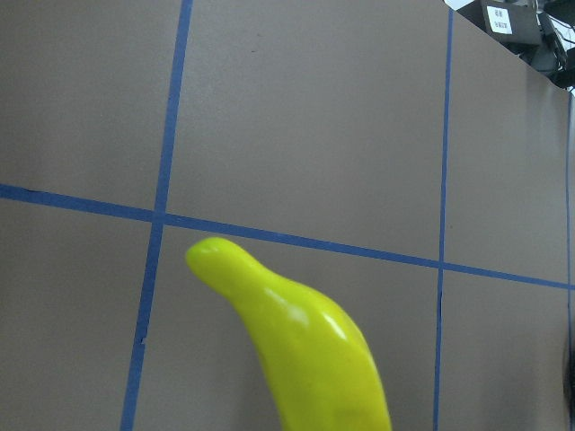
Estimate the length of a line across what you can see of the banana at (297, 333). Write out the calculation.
Physical size ≈ 3.3 cm
Edge pixels: (259, 356), (341, 309)
Size in pixels = sqrt((341 - 259)^2 + (356 - 309)^2) = 95 px
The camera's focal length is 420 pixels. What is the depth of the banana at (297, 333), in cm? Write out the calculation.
Distance = focal length * physical size / size in pixels = 420 * 3.3 / 95 = 14.6 cm
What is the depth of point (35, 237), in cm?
30.5
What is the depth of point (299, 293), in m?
0.150
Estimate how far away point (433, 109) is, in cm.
59.1
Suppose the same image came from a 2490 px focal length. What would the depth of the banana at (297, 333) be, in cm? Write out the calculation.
Distance = focal length * physical size / size in pixels = 2490 * 3.3 / 95 = 86.5 cm
